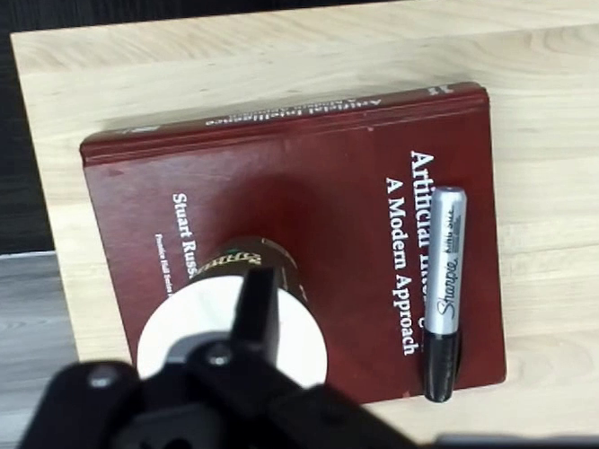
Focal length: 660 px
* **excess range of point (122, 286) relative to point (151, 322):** 4.3 inches
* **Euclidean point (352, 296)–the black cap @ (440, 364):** 2.7 inches
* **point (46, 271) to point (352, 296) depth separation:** 38.2 inches
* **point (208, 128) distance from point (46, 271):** 43.8 inches
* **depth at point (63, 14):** 49.2 inches
